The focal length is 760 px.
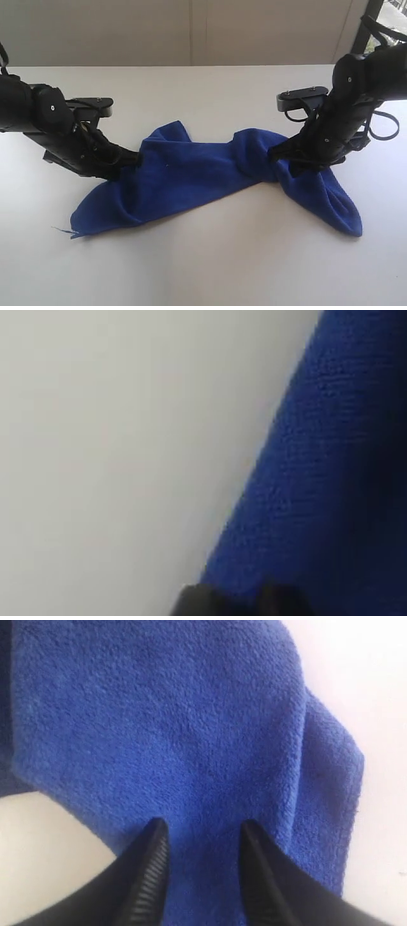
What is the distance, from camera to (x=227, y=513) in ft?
0.47

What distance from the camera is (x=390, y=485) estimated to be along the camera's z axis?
0.396 ft

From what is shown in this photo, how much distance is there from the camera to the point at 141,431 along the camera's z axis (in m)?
0.14

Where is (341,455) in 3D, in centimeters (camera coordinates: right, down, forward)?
(2.2, -0.1, 11.9)

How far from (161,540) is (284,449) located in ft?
0.11

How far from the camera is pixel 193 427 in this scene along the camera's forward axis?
0.14 m

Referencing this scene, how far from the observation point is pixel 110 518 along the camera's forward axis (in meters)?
0.14

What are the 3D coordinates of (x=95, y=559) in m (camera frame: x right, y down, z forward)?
(-0.020, 0.018, 0.140)

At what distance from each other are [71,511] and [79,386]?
23mm

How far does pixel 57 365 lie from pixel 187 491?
34 millimetres

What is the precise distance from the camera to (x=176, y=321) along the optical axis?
0.473 feet

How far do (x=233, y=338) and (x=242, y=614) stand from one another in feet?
0.19

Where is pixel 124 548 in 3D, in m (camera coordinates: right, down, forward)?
(-0.015, 0.016, 0.141)

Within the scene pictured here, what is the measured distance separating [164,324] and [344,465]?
0.154 ft

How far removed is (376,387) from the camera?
11.8cm

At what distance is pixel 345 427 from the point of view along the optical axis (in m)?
0.12

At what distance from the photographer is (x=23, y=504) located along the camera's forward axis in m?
0.14

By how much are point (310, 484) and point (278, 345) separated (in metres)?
0.04
